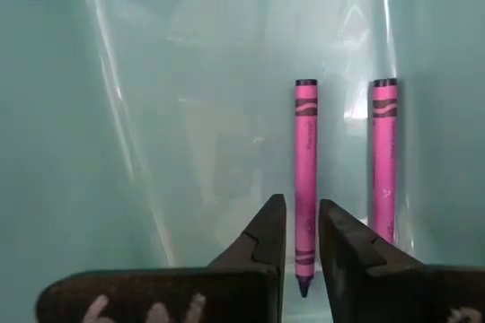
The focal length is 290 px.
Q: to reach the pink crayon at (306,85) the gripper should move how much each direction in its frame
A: 2 millimetres right / 44 millimetres up / 14 millimetres forward
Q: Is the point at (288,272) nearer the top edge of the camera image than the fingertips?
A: no
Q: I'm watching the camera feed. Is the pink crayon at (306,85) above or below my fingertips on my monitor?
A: above
